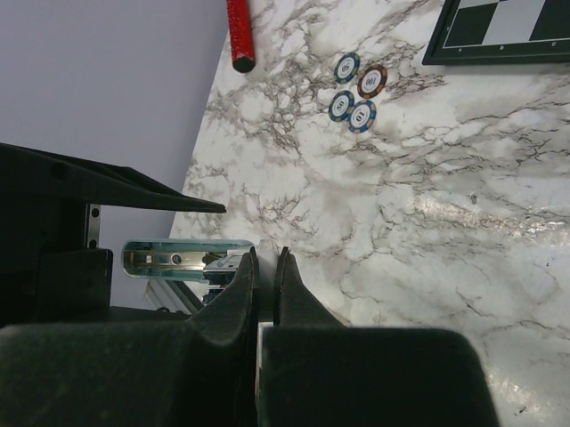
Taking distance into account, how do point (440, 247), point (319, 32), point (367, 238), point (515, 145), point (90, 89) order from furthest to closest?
point (90, 89), point (319, 32), point (367, 238), point (440, 247), point (515, 145)

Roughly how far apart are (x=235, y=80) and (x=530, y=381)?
63.2 centimetres

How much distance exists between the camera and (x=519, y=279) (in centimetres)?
25.4

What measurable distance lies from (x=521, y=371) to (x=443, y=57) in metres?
0.263

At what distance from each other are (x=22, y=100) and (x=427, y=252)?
2.276 ft

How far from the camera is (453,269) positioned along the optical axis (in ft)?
0.957

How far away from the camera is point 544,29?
253 mm

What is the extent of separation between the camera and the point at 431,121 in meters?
0.333

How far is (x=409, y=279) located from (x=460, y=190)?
0.300ft

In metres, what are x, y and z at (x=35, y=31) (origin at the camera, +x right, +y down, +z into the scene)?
(-0.429, -0.313, 0.589)

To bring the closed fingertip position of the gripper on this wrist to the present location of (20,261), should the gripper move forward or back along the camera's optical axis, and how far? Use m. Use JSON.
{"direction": "forward", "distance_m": 0.022}

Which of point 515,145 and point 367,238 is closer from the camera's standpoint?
point 515,145

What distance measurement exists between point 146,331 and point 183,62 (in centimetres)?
81.1

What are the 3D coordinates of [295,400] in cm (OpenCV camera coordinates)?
(0.1, 1.6, 3.0)

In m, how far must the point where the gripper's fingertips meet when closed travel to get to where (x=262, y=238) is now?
0.362

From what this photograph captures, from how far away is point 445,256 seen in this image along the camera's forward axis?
29.9cm

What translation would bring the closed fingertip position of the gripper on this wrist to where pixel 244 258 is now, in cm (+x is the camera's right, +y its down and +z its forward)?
(-1.1, -0.3, -1.2)

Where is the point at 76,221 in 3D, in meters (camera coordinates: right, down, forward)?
(-0.126, 0.004, 0.208)

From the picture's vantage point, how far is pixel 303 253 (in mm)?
436

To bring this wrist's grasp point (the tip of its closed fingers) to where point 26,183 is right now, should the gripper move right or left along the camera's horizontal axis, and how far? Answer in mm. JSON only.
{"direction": "left", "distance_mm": 109}

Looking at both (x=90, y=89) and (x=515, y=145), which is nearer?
(x=515, y=145)

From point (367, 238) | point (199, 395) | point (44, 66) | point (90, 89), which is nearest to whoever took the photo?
point (199, 395)

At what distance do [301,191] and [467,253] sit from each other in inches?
8.92

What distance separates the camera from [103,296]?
0.220 meters

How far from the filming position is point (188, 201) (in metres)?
0.187

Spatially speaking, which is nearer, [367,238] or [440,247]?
[440,247]

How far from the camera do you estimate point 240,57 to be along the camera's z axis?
60.0cm
